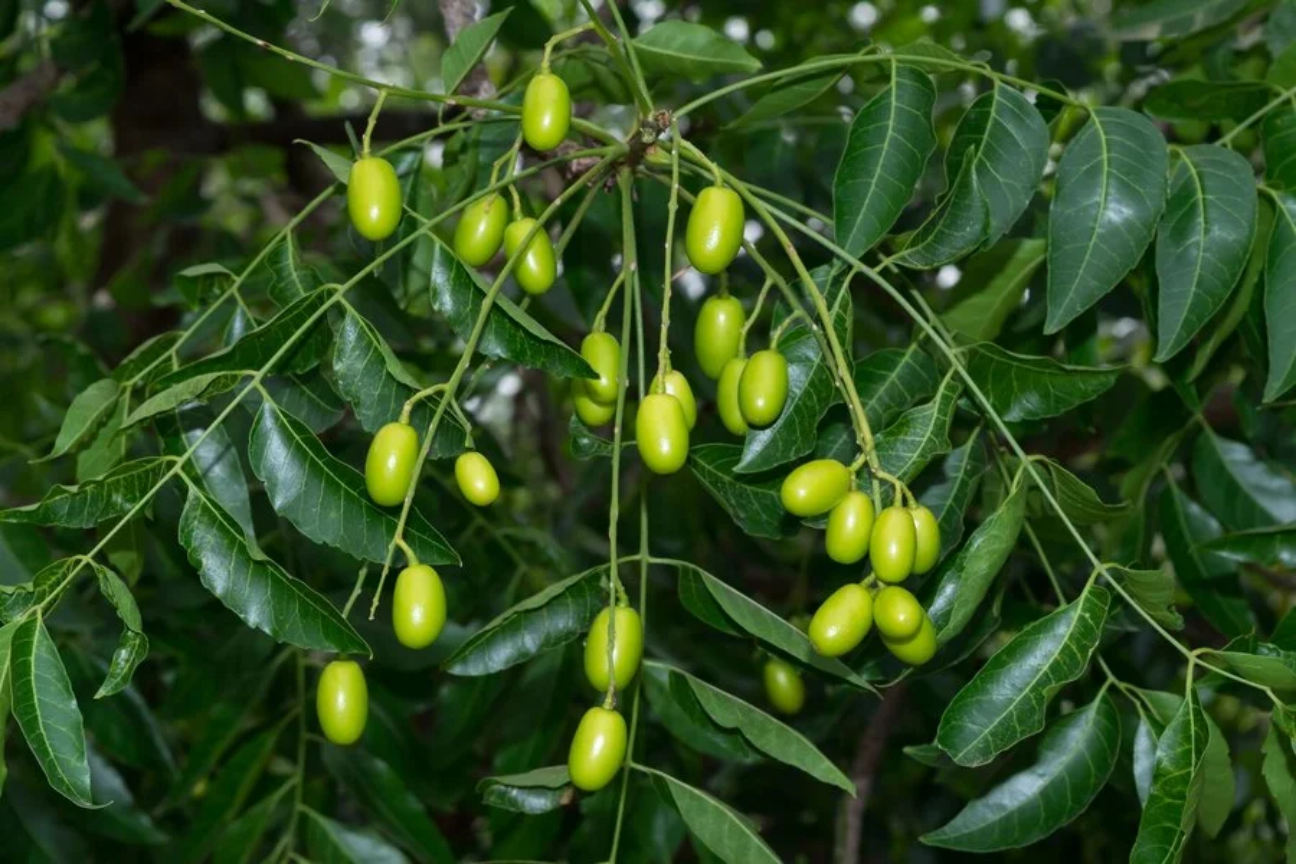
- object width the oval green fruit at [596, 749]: 1.1 centimetres
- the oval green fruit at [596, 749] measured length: 1.7 centimetres
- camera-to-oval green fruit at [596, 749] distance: 44.4 centimetres
